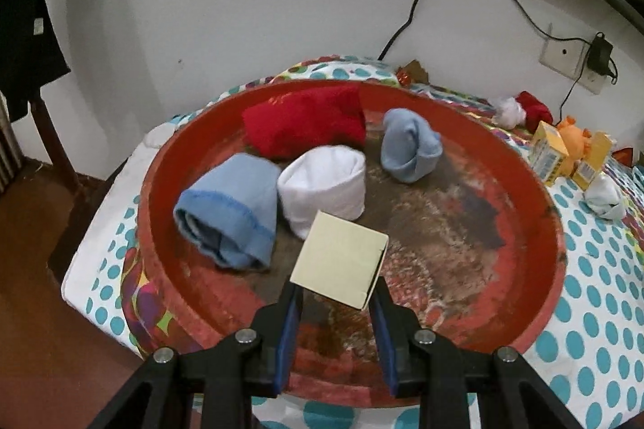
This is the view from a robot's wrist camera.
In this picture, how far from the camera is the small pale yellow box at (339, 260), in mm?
100 mm

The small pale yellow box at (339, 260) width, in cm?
3.0 cm

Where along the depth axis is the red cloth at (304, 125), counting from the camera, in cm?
22.2 cm

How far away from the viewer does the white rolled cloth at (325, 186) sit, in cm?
16.5 cm

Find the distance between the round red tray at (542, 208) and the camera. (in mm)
187 mm

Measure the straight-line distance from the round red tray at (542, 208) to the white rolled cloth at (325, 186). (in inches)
7.2 in

